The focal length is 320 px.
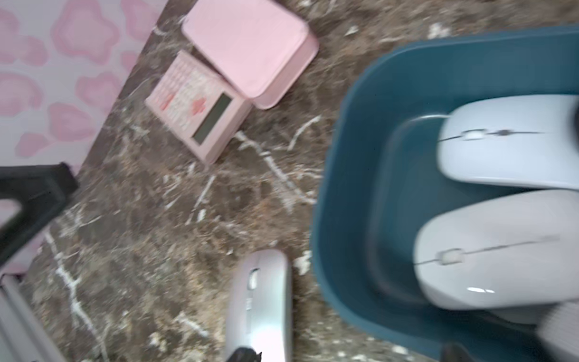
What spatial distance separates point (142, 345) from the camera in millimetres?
340

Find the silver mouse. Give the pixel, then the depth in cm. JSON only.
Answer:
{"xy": [260, 317], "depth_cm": 24.5}

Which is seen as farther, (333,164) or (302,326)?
(302,326)

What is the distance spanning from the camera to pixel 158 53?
513 millimetres

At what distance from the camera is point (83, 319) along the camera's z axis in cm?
40.6

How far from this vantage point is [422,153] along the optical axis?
0.763 feet

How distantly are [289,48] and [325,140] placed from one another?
0.306 ft

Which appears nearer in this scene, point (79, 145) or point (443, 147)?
point (443, 147)

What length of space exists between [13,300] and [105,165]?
0.211 metres

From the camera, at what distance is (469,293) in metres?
0.165

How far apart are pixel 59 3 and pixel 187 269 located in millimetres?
417

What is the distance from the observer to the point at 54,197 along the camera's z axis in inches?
5.45

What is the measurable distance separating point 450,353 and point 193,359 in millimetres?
273

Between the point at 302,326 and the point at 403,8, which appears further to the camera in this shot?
the point at 403,8

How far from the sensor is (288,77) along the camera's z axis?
12.78 inches

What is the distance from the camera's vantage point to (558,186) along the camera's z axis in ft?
0.527

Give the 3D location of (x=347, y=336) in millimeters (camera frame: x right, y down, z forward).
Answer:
(44, 105, 227)

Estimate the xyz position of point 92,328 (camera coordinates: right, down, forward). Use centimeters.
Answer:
(-20.9, 15.1, 39.2)
